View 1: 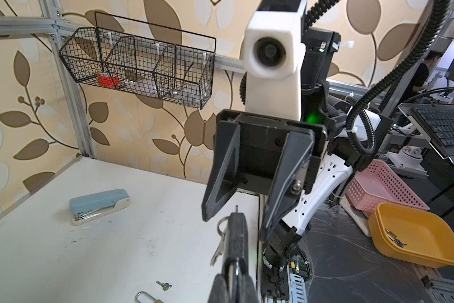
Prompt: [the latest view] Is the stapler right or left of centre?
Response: left

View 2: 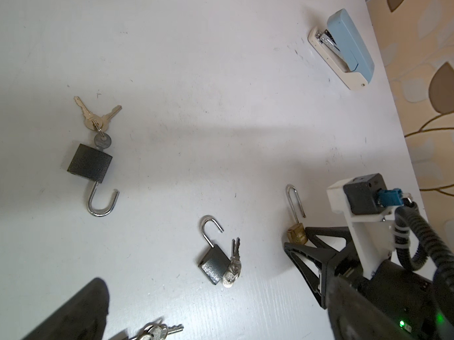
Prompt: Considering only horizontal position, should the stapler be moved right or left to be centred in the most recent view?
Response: left

